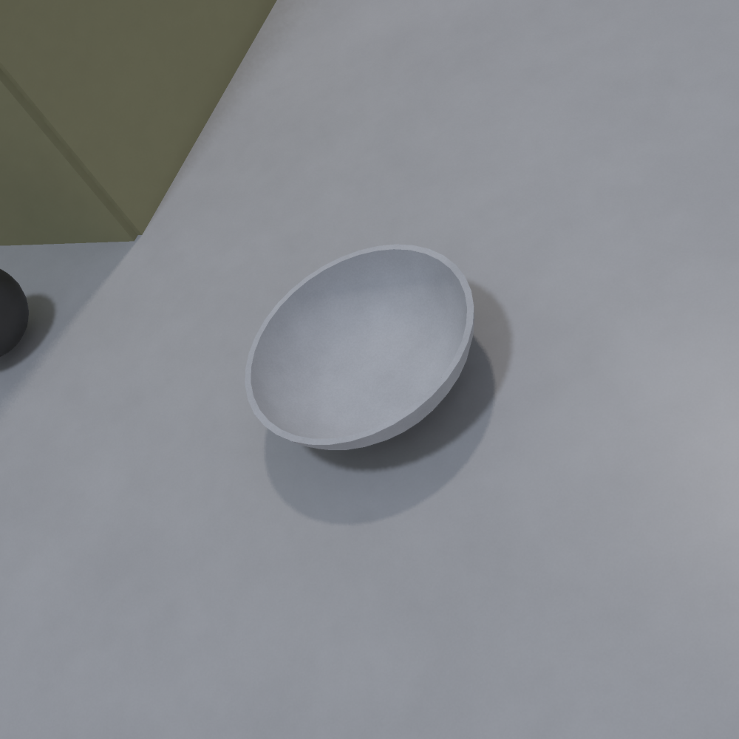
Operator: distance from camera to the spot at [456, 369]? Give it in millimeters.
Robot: 449
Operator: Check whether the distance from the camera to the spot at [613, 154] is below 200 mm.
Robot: no
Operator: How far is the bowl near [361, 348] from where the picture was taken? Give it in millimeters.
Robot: 516
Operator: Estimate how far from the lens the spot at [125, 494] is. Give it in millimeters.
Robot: 529
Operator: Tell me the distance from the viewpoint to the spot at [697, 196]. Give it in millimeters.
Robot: 491
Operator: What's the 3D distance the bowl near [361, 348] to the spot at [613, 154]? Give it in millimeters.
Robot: 154
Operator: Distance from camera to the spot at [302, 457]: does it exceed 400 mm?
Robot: yes
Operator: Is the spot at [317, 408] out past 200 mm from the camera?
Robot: yes
